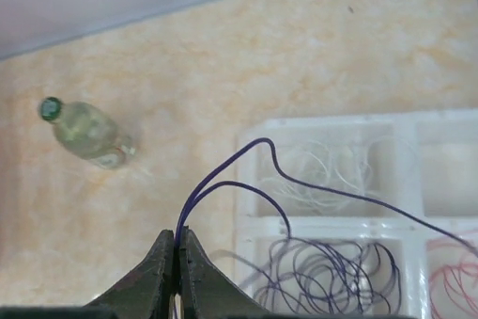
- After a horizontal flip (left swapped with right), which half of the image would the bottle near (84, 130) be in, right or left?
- right
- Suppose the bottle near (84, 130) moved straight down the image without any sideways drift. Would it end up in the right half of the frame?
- no
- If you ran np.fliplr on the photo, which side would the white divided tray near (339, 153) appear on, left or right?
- left
